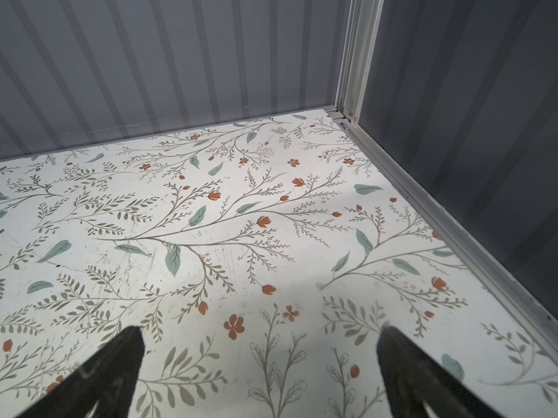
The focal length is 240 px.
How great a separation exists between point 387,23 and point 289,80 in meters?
0.166

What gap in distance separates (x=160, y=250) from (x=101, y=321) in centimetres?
7.2

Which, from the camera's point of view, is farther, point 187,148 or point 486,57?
point 187,148

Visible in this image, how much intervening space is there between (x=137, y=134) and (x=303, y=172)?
0.325m

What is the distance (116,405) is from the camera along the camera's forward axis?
7.7 centimetres

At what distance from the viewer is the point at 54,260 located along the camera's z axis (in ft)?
0.757

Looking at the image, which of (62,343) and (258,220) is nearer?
(62,343)

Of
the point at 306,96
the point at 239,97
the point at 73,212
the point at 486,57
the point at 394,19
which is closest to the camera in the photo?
the point at 486,57

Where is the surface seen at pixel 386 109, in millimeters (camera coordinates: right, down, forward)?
(175, -155, 409)

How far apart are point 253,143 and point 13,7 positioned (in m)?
0.350

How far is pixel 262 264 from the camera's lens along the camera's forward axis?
0.230m

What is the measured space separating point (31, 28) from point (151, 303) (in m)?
0.394

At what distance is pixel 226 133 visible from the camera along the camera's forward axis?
0.393m

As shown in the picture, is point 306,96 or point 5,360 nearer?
point 5,360

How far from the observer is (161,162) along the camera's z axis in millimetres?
341

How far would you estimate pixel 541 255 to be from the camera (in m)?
0.244

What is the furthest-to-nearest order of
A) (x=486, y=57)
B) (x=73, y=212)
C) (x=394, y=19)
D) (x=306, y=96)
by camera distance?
1. (x=306, y=96)
2. (x=394, y=19)
3. (x=73, y=212)
4. (x=486, y=57)

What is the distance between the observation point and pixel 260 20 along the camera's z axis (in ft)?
1.211

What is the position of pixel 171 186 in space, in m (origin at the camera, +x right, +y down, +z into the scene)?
(-0.143, -0.028, 0.307)

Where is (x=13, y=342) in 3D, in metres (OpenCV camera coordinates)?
(-0.214, 0.101, 0.180)

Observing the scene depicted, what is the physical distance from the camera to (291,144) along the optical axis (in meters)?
0.368

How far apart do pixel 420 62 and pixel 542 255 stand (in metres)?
0.243

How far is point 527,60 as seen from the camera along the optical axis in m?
0.223
